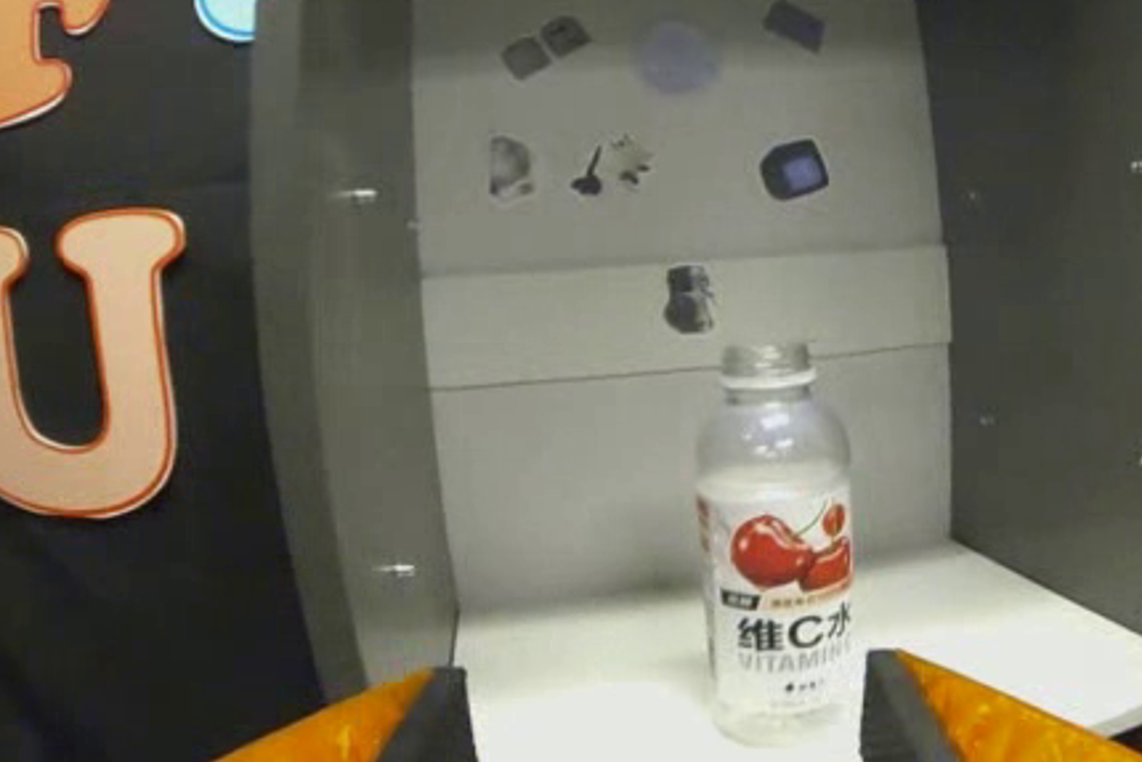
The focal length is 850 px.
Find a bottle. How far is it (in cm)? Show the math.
Location: (771, 447)
Endpoints: (699, 547), (850, 540)
Span in pixels = sqrt((850 - 699)^2 + (547 - 540)^2) = 151 px
True span ≈ 6.2 cm
Distance from the camera = focal length * true span / span in pixels = 850 * 6.2 / 151 = 34.9 cm
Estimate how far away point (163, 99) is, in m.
0.647
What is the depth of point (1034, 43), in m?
0.437
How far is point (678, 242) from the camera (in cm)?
54.3
